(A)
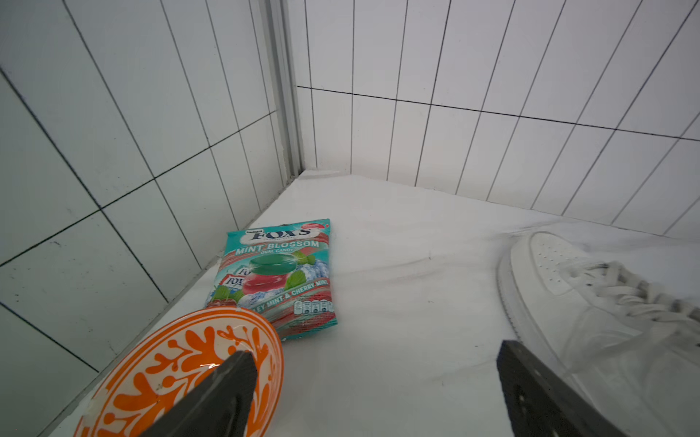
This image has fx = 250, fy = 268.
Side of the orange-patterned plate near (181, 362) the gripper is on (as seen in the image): right
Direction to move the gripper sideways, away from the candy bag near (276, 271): right.
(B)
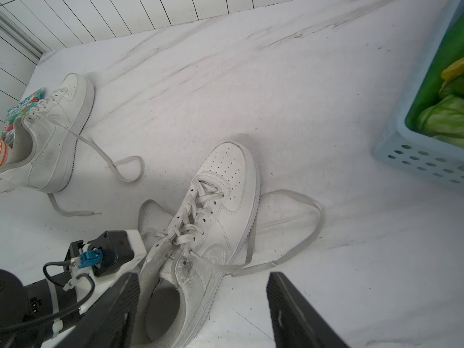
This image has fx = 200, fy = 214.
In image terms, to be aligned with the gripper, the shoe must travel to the right.
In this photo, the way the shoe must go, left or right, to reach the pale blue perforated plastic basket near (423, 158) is right.
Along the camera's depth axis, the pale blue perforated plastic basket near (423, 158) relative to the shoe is closer.
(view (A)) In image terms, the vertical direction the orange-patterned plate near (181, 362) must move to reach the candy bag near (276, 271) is up.
